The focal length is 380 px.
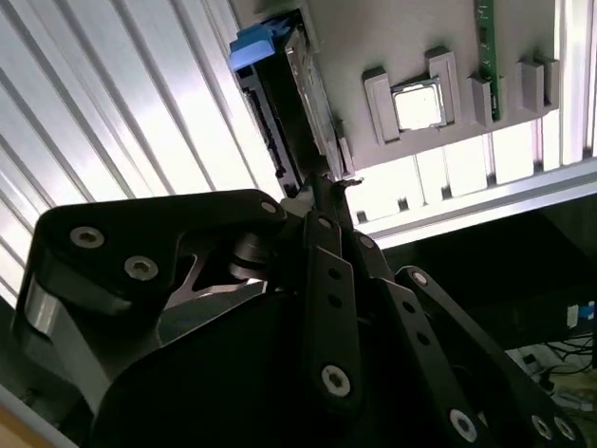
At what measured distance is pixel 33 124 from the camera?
313 mm

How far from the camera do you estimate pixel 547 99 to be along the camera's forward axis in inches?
10.53

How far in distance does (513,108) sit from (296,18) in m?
0.182

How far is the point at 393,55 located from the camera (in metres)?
0.272

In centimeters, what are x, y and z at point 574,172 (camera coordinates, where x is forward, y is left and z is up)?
(32.5, -24.0, 4.5)

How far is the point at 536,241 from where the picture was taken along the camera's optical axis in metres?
1.145

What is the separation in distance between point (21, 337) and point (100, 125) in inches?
10.81

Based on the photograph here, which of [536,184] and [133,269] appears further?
[536,184]

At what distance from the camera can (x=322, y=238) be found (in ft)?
0.363

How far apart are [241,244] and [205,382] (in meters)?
0.050

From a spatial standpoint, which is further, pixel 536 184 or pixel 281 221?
pixel 536 184

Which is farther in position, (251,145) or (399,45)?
(251,145)

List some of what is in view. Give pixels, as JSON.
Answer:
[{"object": "disk", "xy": [312, 90]}]

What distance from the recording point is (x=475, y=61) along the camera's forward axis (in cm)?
27.2

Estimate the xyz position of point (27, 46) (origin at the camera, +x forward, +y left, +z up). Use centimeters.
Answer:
(28.0, 20.6, 13.5)

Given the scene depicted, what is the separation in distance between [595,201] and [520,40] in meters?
1.254

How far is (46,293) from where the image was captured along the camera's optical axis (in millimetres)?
73

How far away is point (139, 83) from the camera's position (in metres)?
0.293
